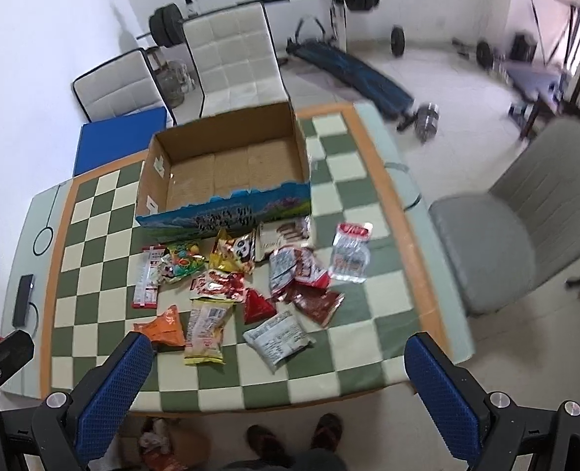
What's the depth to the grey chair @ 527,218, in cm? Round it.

77

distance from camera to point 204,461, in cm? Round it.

95

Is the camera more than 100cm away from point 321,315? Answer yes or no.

no

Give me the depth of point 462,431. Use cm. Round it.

7

